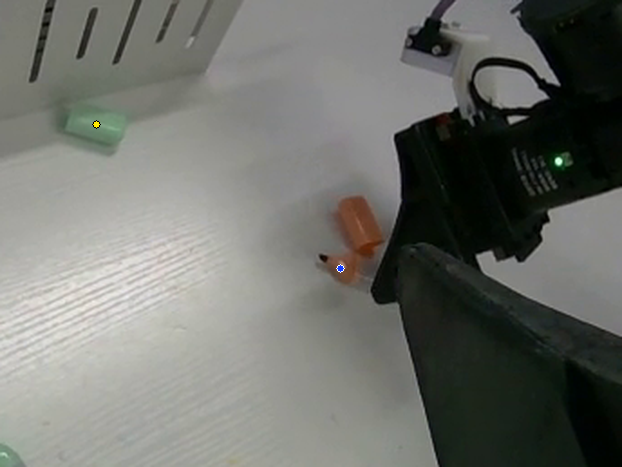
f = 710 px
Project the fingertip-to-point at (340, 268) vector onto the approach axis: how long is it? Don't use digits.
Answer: seven inches
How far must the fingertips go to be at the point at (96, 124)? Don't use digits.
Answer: fourteen inches
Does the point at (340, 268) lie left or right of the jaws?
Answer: right
